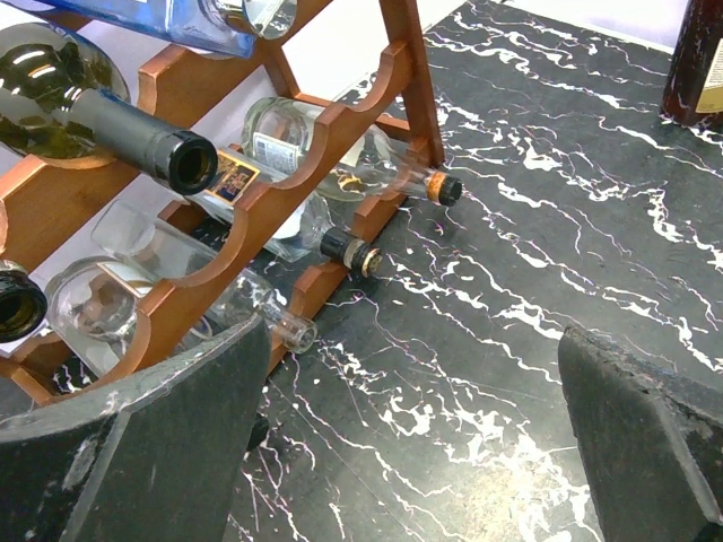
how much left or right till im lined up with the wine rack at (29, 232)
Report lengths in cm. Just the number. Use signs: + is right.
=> -18.6
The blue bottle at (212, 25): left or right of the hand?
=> left
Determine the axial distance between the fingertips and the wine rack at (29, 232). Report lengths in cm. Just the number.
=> 8.4
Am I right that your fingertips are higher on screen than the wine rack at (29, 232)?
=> no
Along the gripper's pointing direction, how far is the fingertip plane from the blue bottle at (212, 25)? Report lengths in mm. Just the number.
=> 173
